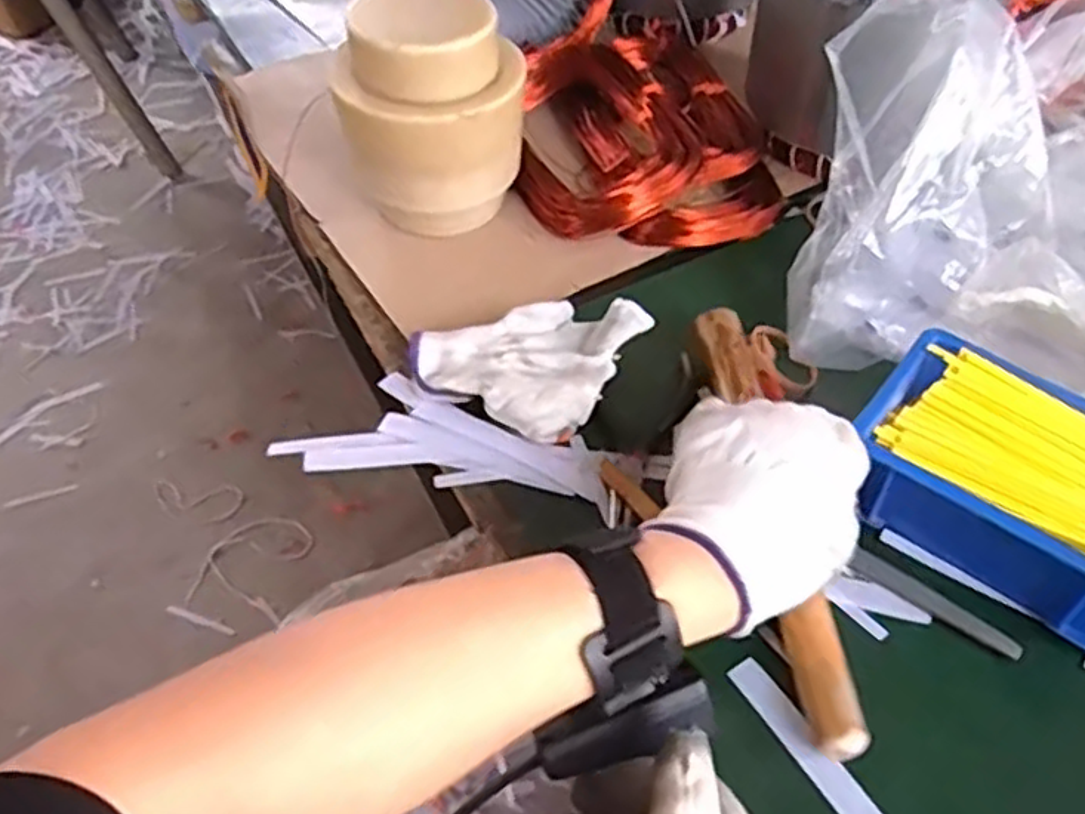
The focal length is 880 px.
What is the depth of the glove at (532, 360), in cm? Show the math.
Opposite edges: (418, 382), (655, 321)
Actual size ≈ 13.3 cm
Size in the image = sqrt((655 - 418)^2 + (382 - 321)^2) = 245 px
Depth = focal length * actual size / size in the image = 880 * 13.3 / 245 = 47.8 cm
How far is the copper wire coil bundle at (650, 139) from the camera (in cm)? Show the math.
Opposite edges: (516, 188), (781, 188)
Actual size ≈ 18.9 cm
Size in the image = 781 - 516 = 265 px
Depth = focal length * actual size / size in the image = 880 * 18.9 / 265 = 62.8 cm
